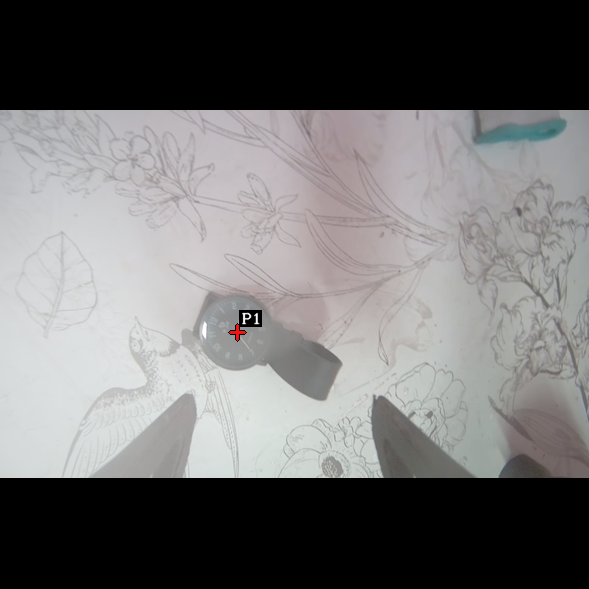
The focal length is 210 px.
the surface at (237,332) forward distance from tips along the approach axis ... 2.7 centimetres
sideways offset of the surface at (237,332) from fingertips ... left: 2.5 centimetres
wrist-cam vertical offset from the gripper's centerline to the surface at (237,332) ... up: 1.9 centimetres
